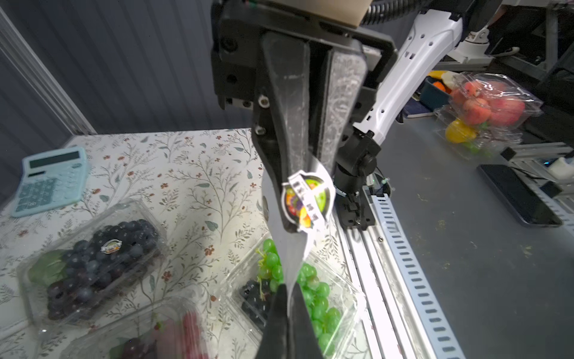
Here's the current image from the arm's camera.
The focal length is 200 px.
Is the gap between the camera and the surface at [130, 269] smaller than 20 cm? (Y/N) N
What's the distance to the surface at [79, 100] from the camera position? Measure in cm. 60.1
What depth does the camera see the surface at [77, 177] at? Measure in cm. 46.7
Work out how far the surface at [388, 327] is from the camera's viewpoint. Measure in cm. 30.4
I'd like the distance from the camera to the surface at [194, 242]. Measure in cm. 38.8
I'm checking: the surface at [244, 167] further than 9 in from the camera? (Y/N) Y
